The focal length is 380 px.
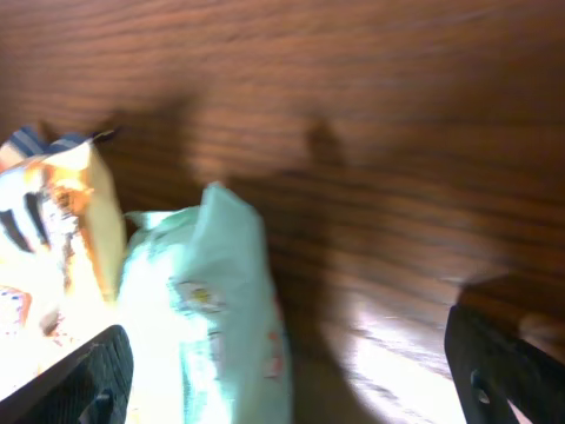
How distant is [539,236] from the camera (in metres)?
0.085

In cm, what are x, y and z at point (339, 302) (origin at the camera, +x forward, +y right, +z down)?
(11.5, 1.7, 2.7)

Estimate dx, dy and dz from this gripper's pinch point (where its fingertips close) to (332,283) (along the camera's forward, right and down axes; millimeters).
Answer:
(21, 16, -13)

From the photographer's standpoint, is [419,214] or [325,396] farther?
[325,396]

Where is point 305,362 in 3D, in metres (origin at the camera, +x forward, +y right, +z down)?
(0.124, 0.007, 0.049)

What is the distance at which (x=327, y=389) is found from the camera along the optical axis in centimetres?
12.0

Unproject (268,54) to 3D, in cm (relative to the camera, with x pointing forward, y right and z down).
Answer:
(12.3, -0.4, -5.1)

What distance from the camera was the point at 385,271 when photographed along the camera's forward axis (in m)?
0.106

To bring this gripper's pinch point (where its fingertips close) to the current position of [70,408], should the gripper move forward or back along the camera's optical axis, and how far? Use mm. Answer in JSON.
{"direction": "back", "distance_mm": 26}

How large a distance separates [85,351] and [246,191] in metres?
0.072

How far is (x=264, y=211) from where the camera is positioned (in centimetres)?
12.9

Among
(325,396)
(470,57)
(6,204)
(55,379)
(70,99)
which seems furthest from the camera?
(70,99)

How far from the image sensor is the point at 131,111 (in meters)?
0.168

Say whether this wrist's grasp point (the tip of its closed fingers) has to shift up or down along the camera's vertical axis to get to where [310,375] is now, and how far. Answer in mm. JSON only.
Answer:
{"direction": "down", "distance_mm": 18}

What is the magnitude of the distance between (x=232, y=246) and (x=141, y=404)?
7.0cm

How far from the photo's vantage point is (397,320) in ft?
0.346

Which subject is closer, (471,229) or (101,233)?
(471,229)

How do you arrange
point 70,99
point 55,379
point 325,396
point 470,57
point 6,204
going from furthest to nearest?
point 70,99, point 6,204, point 325,396, point 470,57, point 55,379

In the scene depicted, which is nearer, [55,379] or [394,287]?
[55,379]

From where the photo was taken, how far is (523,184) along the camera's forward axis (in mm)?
86

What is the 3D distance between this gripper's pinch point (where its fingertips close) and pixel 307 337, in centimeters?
3.0

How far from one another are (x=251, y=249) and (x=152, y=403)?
6.5cm

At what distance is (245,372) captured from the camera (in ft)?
0.312

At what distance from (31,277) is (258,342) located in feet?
0.369

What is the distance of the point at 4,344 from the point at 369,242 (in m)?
0.166

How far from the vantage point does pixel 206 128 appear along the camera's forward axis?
14.2cm

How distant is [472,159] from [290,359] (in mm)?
83
